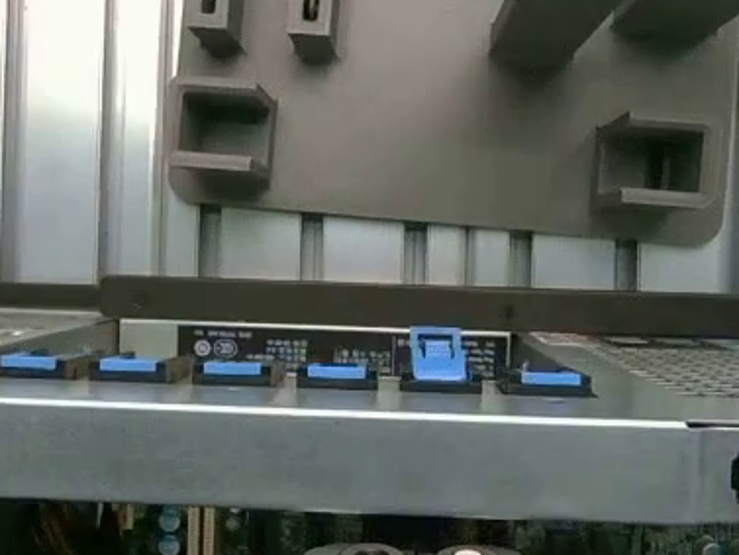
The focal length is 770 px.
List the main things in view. Blue tabs on black fittings, silver metal rail, dark bar, black label, grey panel with brackets, ribbed metal surface, electronic components
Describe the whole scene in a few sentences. A metal chassis, apparently a server or computer, has a row of six black fittings with blue tabs along a silver metal rail, and one tab is flipped up. Behind them are a dark horizontal bar, a black printed label and a large grey panel with protruding brackets against ribbed metal. Some electronic components show along the bottom edge.
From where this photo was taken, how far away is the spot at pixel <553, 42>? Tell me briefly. 258 mm.
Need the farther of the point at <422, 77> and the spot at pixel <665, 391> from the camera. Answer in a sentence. The point at <422, 77>, it's more distant.
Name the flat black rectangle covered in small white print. A printed label
